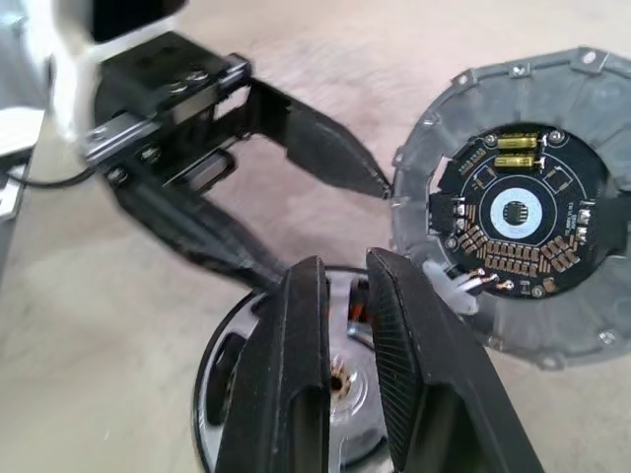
the surface at (x=262, y=334)-the surface at (x=278, y=52) closer to camera: the surface at (x=262, y=334)
the surface at (x=563, y=168)-the surface at (x=407, y=451) closer to camera: the surface at (x=407, y=451)
the surface at (x=448, y=328)-the surface at (x=496, y=240) closer to camera: the surface at (x=448, y=328)
line length the surface at (x=563, y=168) to the surface at (x=262, y=334): 90 mm
estimated depth of the surface at (x=322, y=204): 245 mm
spatial distance the surface at (x=448, y=328) to the surface at (x=496, y=240): 64 mm
